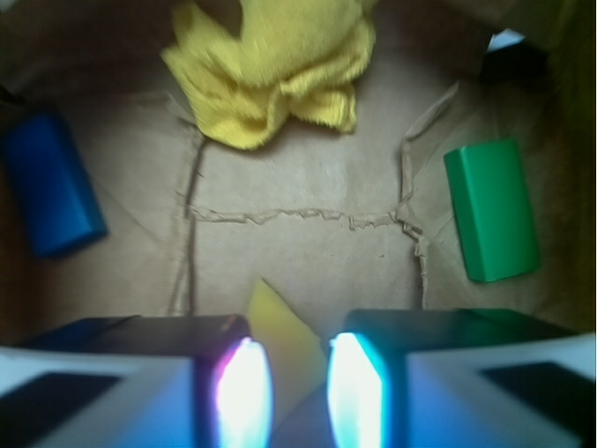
From the camera, how far is the green sponge at (491, 208) (centimeters)? Roughly is fine. Number only. Answer: 13
From the camera, how far is the yellow cloth at (279, 66) (centimeters)? Roughly is fine. Number only. Answer: 11
From the camera, how far is the paper bag at (308, 252) (centimeters)? Roughly is fine. Number only. Answer: 15
From the camera, how far is point (484, 144) (centimeters)? Roughly is fine. Number only. Answer: 14
From the camera, how far is point (235, 180) (centimeters)? Roughly is fine. Number only. Answer: 15
